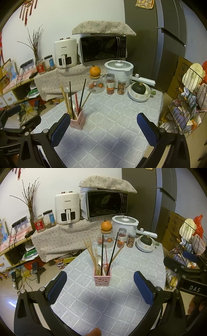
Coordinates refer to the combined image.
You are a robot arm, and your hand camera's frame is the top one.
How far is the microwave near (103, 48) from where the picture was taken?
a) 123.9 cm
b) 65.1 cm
b
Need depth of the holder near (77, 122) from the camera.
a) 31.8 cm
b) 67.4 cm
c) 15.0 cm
a
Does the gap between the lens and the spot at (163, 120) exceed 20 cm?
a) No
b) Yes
b
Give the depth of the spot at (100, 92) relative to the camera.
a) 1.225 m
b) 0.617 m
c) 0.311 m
b
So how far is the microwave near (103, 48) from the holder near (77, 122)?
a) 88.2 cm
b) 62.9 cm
b
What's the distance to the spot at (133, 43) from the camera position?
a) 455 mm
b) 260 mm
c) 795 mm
c
